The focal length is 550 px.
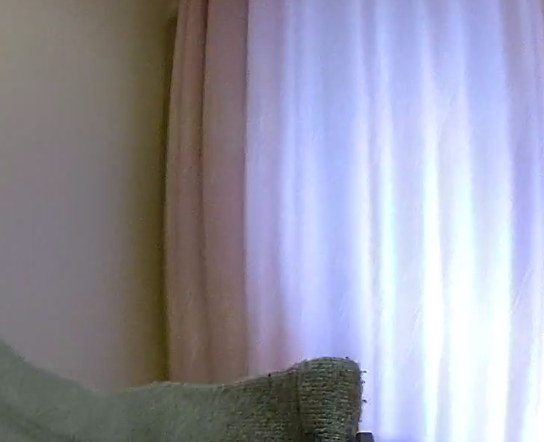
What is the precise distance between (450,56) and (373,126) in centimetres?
22.9

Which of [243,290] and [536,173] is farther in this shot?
[243,290]

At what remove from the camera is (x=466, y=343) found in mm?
1022

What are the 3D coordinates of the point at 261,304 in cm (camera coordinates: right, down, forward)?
(-2.4, 18.6, 122.3)

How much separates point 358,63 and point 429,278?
50.5 centimetres

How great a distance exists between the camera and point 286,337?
3.946ft

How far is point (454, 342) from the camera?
1038mm

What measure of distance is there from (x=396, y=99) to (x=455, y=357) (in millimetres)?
556

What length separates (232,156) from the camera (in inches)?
51.02

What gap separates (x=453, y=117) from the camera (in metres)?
1.080

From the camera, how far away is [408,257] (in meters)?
1.110

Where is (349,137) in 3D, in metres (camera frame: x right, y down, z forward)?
(0.166, -0.186, 1.202)

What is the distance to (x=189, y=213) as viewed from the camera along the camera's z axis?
4.334 feet

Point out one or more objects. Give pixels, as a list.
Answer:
- garment (52, 430)

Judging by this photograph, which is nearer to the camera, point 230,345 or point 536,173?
point 536,173

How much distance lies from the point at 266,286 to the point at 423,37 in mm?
655

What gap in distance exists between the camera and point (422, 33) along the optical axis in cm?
113.2
